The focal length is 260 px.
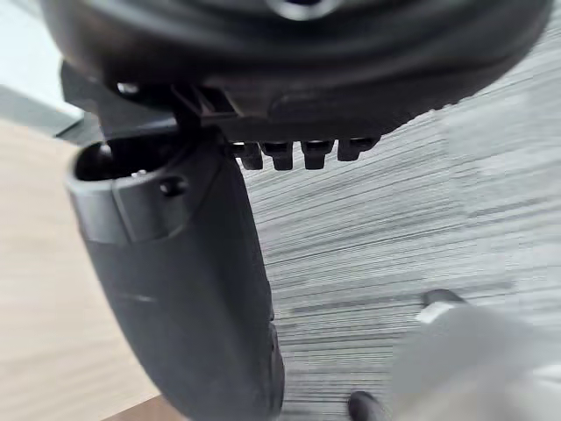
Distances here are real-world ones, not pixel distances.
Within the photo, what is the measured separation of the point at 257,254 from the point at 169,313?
2.7cm

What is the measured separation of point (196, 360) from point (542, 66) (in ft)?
2.369

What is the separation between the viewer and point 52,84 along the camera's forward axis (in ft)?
3.726

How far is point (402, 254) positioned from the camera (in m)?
0.542

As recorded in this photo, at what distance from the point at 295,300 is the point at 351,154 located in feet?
1.882

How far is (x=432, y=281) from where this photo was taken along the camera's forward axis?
0.511 metres

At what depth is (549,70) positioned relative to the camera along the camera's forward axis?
47.2cm

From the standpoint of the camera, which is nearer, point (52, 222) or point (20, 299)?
point (20, 299)

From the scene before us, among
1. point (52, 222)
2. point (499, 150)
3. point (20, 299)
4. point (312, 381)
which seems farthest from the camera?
point (312, 381)

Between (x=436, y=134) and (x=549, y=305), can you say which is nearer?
(x=549, y=305)

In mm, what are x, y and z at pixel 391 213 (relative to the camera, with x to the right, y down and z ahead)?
(227, -1, 564)

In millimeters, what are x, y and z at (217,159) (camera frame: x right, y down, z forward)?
(-16, -13, 61)

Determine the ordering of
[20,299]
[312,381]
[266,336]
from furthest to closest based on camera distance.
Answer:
[312,381]
[20,299]
[266,336]

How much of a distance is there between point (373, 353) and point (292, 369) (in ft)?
0.643

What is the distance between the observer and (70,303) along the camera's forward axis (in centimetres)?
42.1

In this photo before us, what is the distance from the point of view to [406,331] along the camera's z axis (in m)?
0.521

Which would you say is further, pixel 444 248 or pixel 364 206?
pixel 364 206

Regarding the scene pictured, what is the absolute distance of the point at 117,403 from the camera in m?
0.445

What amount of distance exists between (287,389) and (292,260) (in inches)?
11.72

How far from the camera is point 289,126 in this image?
0.067 meters

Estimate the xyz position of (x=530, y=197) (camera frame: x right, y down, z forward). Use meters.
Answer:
(0.434, -0.028, 0.461)

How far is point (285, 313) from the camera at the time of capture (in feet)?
2.106

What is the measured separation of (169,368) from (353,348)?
1.883ft
